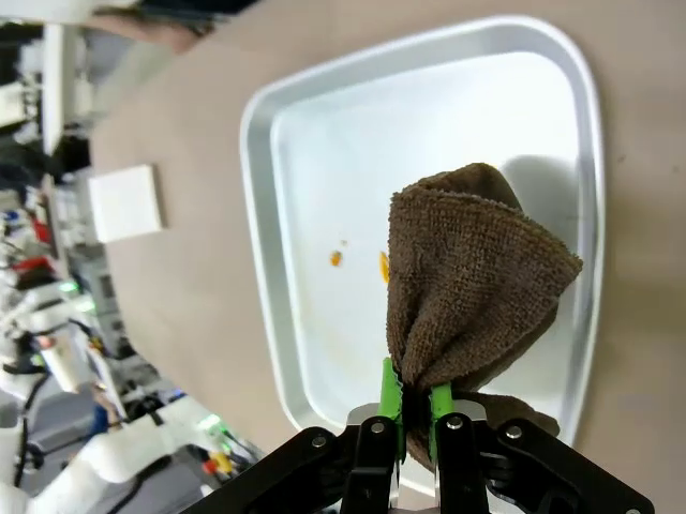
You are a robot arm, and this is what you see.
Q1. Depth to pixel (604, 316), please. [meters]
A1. 0.192

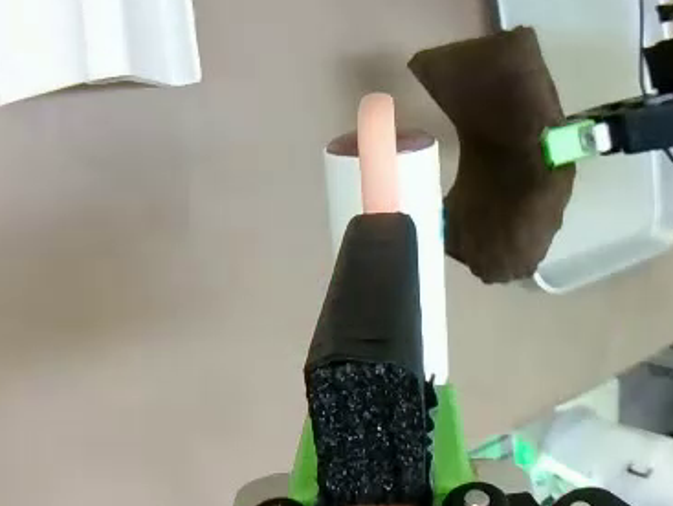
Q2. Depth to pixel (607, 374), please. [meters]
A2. 0.761

